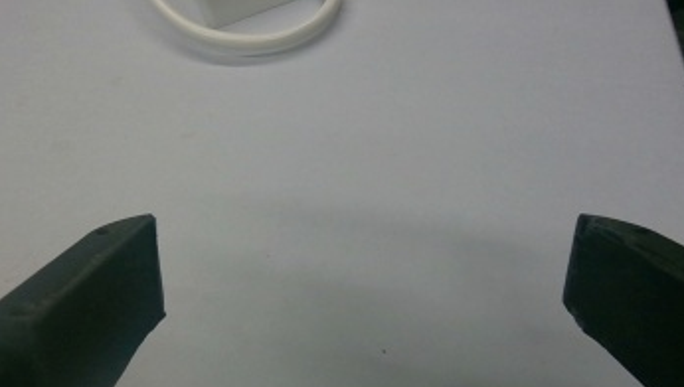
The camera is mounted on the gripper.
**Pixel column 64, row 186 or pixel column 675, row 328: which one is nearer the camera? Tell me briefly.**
Pixel column 675, row 328, it seems.

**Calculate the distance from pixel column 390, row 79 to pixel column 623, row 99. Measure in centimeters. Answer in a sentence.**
I'd say 9.3 cm.

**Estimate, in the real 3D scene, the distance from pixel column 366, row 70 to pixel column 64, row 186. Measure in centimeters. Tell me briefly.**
Around 13.8 cm, point to point.

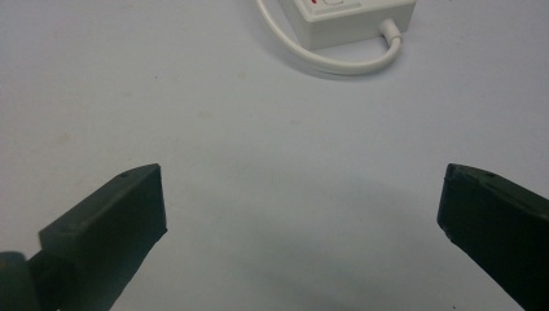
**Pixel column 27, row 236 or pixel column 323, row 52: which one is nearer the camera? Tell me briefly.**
Pixel column 27, row 236, it seems.

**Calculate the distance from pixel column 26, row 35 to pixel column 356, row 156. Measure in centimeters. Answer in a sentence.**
I'd say 29.1 cm.

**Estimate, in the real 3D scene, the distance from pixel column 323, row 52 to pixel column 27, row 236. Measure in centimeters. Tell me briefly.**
Around 21.1 cm, point to point.

